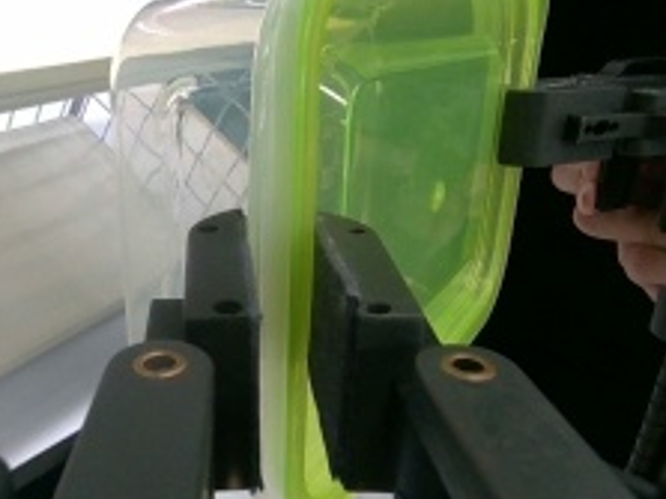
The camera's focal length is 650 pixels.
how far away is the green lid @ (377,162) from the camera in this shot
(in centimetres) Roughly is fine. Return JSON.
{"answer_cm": 20}
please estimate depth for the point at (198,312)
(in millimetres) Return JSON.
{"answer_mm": 81}
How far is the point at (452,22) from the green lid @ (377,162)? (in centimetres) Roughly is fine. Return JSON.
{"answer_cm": 4}
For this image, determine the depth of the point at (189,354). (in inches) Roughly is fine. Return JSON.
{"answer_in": 3}
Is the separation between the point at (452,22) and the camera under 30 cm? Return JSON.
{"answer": true}
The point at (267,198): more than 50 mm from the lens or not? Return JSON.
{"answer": true}
